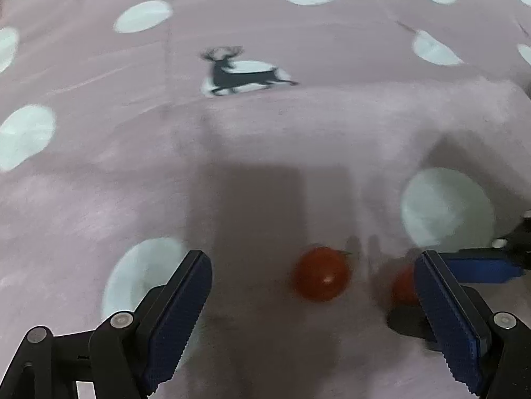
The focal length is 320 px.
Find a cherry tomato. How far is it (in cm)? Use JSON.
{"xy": [322, 274], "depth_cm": 15.0}
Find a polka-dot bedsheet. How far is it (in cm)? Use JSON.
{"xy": [256, 63], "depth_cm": 26.8}
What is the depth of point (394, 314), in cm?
14.0
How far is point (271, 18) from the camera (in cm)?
31.7
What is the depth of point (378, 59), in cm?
28.9
